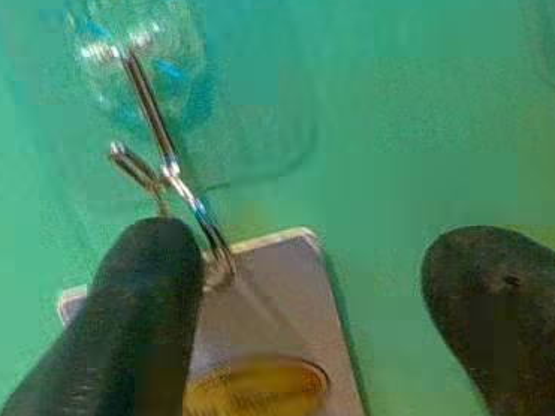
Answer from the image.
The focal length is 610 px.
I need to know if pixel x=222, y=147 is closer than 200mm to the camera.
Yes

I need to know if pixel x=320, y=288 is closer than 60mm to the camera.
No

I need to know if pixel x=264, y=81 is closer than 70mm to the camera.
No

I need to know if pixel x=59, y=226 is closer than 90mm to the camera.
No

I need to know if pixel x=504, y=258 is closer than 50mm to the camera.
No

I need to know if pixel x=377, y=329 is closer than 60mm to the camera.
No

